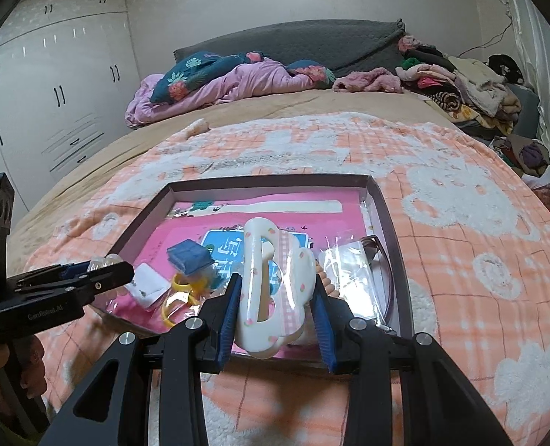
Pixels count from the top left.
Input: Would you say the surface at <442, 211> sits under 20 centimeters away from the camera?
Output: nope
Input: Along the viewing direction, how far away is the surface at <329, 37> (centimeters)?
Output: Approximately 135.8 centimeters.
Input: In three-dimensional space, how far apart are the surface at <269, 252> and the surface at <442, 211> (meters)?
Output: Best guess: 0.263 meters.
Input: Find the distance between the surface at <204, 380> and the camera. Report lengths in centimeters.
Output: Maybe 14.3 centimeters.
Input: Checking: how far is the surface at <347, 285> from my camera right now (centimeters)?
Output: I'd say 15.9 centimeters.
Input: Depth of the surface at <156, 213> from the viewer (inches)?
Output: It's 12.0 inches away.
